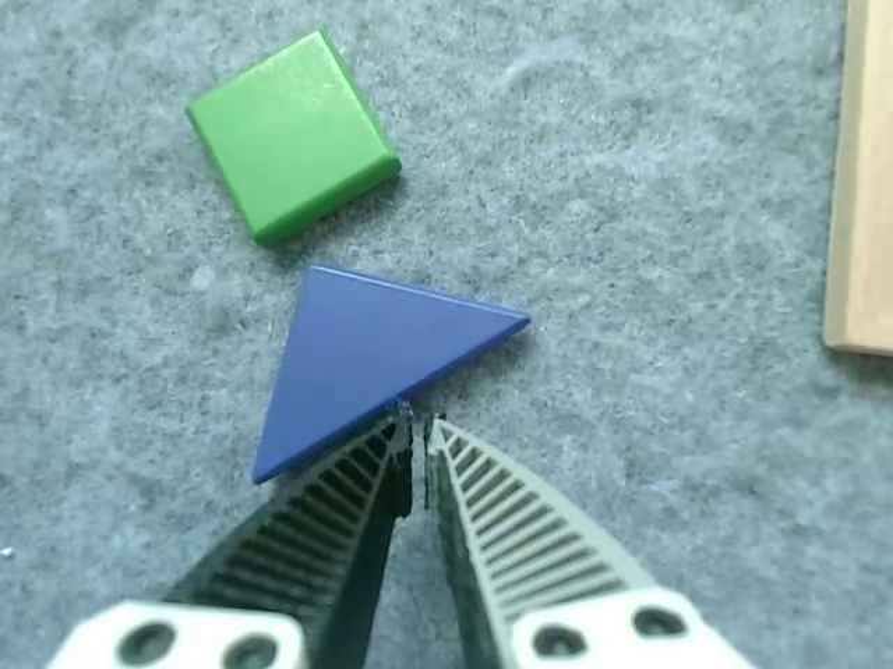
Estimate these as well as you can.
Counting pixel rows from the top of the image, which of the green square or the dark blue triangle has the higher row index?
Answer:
The dark blue triangle.
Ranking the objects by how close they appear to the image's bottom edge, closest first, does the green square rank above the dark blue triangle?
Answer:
No.
